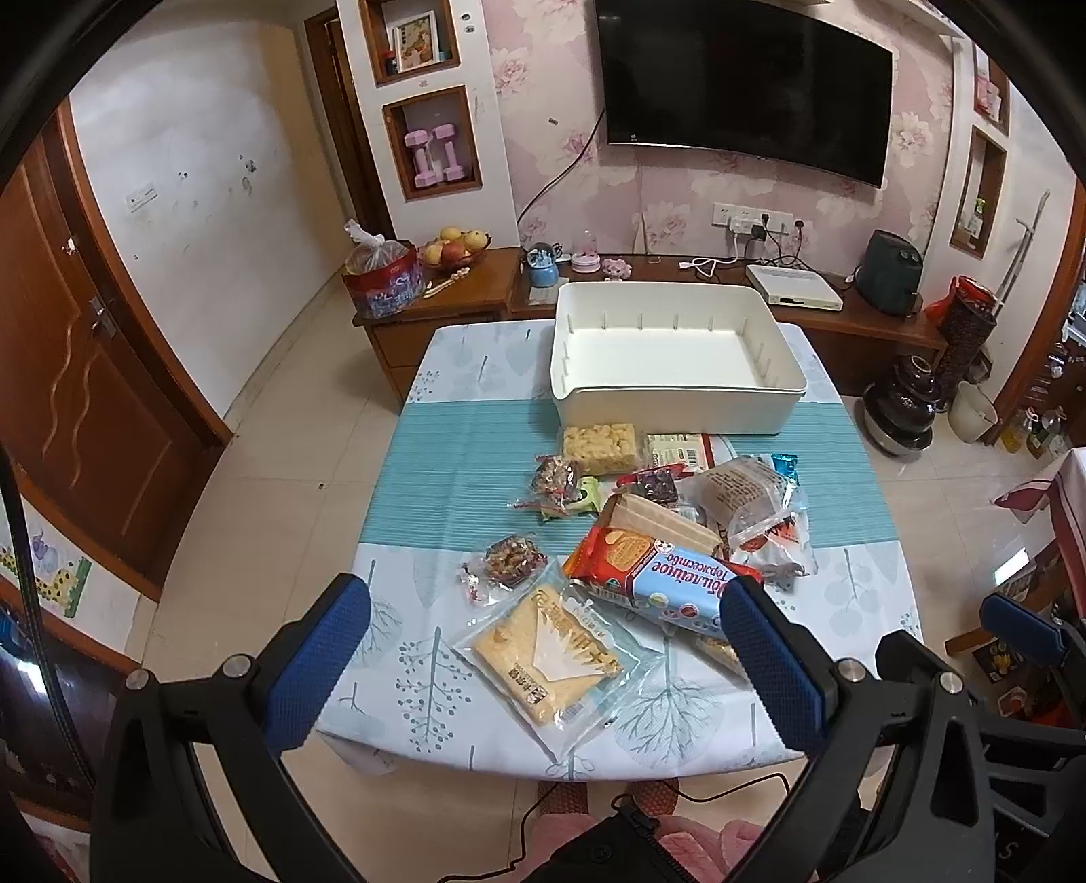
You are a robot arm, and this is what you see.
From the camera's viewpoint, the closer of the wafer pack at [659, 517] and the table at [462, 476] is the wafer pack.
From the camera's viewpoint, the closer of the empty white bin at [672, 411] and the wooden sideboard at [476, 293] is the empty white bin.
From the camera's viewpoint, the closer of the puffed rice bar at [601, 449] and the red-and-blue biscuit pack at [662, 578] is the red-and-blue biscuit pack.
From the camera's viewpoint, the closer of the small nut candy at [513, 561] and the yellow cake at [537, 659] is the yellow cake.
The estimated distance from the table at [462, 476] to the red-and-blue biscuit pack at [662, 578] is 26.6 centimeters.
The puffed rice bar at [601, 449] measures 5.6 centimeters across.
